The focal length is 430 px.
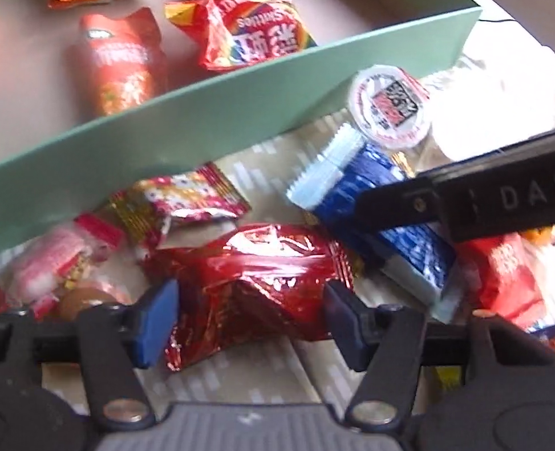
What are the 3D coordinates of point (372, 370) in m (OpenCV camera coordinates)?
(0.019, 0.028, 0.078)

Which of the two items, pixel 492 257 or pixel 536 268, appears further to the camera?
pixel 536 268

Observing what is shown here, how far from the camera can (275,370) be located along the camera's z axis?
0.561 feet

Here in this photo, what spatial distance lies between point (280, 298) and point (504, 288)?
0.094 m

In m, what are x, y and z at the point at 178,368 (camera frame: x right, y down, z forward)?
(-0.038, 0.057, 0.158)

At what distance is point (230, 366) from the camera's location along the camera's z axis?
16.8 centimetres

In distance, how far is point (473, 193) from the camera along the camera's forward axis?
108 mm

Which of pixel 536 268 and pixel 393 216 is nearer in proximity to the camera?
pixel 393 216

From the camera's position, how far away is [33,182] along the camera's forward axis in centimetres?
14.8

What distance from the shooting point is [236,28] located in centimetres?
22.0

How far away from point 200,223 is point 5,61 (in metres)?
0.177

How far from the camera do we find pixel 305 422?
61 millimetres

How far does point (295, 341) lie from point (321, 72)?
128mm

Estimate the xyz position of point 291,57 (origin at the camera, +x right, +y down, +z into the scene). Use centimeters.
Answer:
(0.7, -7.4, 17.7)

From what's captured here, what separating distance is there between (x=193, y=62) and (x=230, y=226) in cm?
11.3

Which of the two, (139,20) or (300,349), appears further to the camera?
(139,20)

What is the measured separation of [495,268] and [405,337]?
3.69 inches

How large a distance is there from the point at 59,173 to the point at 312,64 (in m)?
0.123

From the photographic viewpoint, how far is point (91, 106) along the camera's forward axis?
21.5 centimetres

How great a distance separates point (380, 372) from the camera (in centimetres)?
7.7

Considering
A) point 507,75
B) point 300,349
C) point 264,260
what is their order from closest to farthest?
point 264,260, point 300,349, point 507,75

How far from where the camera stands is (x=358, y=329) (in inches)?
4.25

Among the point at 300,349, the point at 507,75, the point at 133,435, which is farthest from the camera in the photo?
the point at 507,75
